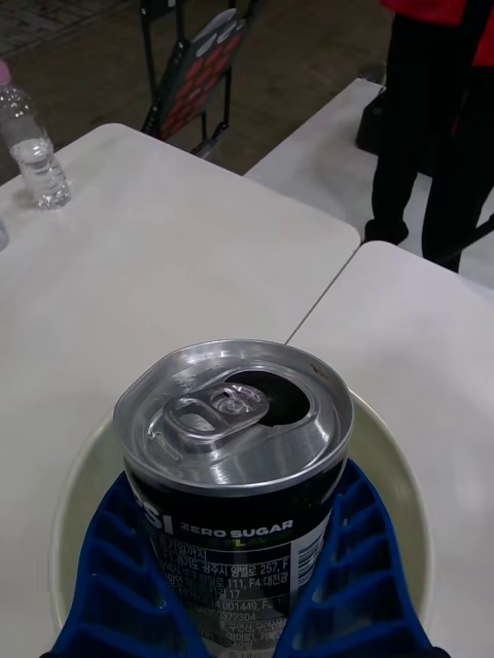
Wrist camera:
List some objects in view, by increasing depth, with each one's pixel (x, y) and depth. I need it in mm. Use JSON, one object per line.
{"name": "cream plastic bowl", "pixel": [373, 446], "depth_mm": 262}
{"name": "clear plastic bottle", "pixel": [29, 144], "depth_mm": 605}
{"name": "folding chair", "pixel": [198, 65], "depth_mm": 786}

